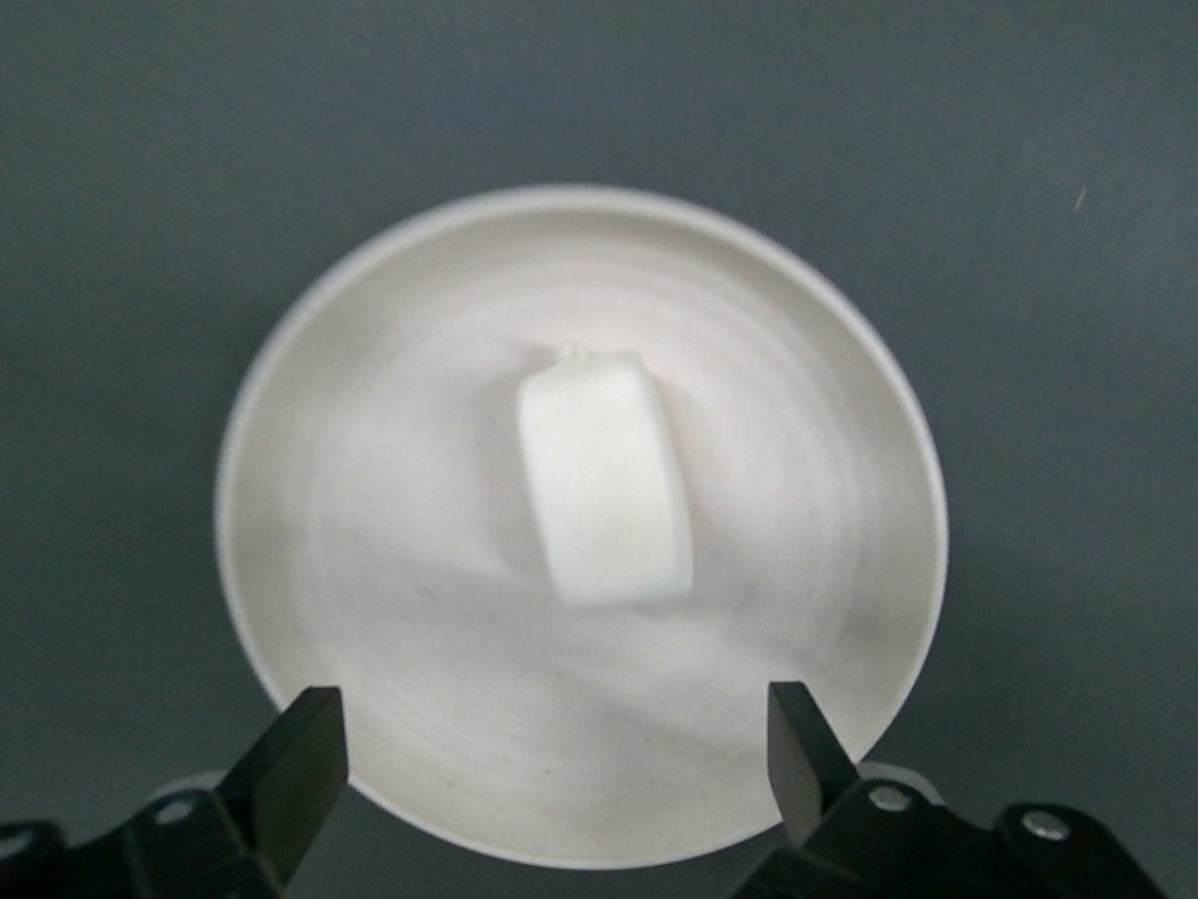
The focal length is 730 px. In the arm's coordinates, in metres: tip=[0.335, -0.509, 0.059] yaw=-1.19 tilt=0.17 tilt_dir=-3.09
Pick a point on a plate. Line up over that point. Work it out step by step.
Plate: at (375, 560)
Where the gripper would land: (582, 611)
Error right in the picture ~ -0.065 m
Error up in the picture ~ 0.016 m
Picture right, in the arm's axes = (cos(yaw), sin(yaw)) = (cos(-1.19), sin(-1.19)) = (0.372, -0.928)
Picture up, in the arm's axes = (-sin(yaw), cos(yaw)) = (0.928, 0.372)
Move = error right * picture right + error up * picture up = -0.065 * (0.372, -0.928) + 0.016 * (0.928, 0.372) = (-0.009, 0.066) m
New position = tip + move = (0.335, -0.509) + (-0.009, 0.066) = (0.326, -0.443) m
Length of the move = sqrt((-0.009)**2 + 0.066**2) = 0.067 m
Lined up before the move (within 0.02 m)? 0.067 >= 0.02, so no
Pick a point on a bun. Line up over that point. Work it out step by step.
Bun: at (603, 482)
Where the gripper would land: (582, 611)
Error right in the picture ~ 0.007 m
Error up in the picture ~ 0.041 m
Picture right, in the arm's axes = (cos(yaw), sin(yaw)) = (cos(-1.19), sin(-1.19)) = (0.372, -0.928)
Picture up, in the arm's axes = (-sin(yaw), cos(yaw)) = (0.928, 0.372)
Move = error right * picture right + error up * picture up = 0.007 * (0.372, -0.928) + 0.041 * (0.928, 0.372) = (0.041, 0.009) m
New position = tip + move = (0.335, -0.509) + (0.041, 0.009) = (0.376, -0.500) m
Length of the move = sqrt(0.041**2 + 0.009**2) = 0.042 m
Lined up before the move (within 0.02 m)? 0.042 >= 0.02, so no
